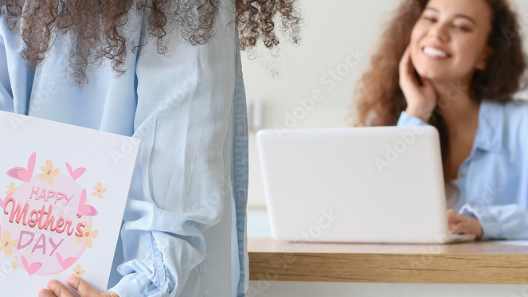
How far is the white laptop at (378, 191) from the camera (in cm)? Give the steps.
Edges: (256, 134), (473, 237)
Real span ~ 40.9 cm
Span in pixels = sqrt((473 - 256)**2 + (237 - 134)**2) = 240 px
Focal length ~ 620 px
Depth = focal length * real span / span in pixels = 620 * 40.9 / 240 = 105.7 cm
